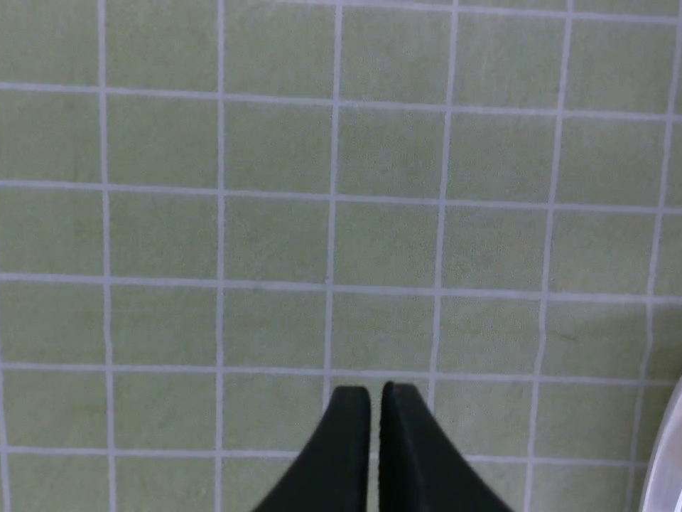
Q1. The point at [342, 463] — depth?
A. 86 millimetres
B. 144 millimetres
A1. A

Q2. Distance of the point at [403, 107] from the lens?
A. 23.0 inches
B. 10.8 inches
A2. B

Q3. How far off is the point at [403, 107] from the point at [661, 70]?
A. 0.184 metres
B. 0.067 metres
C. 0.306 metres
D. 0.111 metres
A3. D

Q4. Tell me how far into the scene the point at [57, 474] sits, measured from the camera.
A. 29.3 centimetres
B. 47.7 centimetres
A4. A

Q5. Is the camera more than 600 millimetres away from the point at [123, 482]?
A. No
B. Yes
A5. A

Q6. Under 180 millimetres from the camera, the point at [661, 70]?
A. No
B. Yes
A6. A

